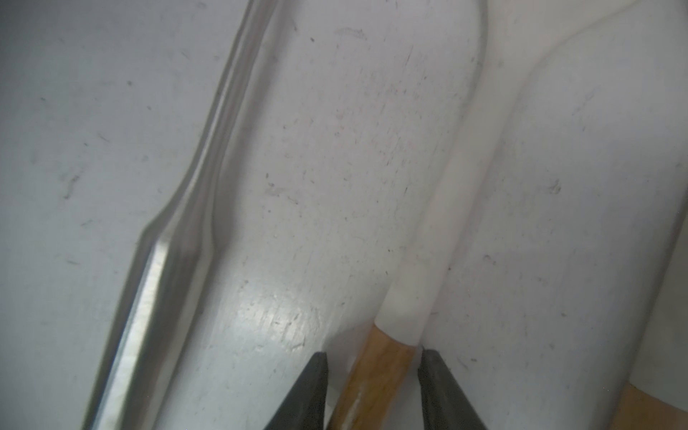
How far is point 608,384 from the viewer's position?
9.6 cm

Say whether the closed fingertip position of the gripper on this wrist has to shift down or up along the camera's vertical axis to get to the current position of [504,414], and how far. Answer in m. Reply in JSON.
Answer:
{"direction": "down", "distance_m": 0.022}

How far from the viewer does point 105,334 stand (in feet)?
0.324

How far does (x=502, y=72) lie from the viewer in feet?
0.316

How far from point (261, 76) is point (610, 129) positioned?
0.142m

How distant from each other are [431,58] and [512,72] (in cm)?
3.3

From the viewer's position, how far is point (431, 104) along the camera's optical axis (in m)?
0.097

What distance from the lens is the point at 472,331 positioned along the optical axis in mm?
97

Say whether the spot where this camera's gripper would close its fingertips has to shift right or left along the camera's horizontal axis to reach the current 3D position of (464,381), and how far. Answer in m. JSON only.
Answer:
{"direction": "right", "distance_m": 0.039}

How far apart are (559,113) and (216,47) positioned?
14.1 centimetres

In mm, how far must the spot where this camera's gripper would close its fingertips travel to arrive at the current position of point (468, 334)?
42

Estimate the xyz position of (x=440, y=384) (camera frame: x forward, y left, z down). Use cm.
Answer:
(7.2, -2.6, 4.6)

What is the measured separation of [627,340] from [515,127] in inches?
3.62

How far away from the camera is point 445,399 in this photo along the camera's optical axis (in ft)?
0.221

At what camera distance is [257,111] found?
0.099 meters

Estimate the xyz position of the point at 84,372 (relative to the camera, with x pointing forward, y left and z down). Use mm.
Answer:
(99, 112, 58)

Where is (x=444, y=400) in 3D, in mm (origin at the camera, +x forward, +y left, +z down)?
(67, -25, 47)

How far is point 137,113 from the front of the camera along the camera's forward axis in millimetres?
99

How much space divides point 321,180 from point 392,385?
0.074 meters

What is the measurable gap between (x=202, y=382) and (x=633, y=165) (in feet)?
0.638

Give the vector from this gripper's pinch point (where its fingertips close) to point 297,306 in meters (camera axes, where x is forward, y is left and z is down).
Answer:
(0.005, 0.028, -0.018)

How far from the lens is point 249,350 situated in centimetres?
10.0
